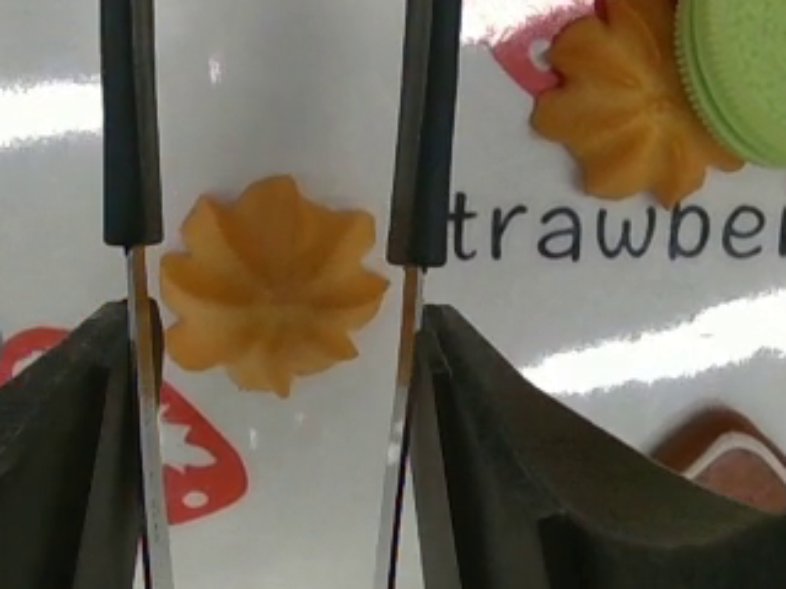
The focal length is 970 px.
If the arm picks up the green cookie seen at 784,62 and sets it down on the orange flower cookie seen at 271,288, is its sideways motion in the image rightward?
No.
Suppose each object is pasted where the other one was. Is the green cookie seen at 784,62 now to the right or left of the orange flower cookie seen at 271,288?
Left.
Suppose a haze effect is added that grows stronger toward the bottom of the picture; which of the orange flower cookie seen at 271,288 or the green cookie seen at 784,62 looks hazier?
The orange flower cookie.
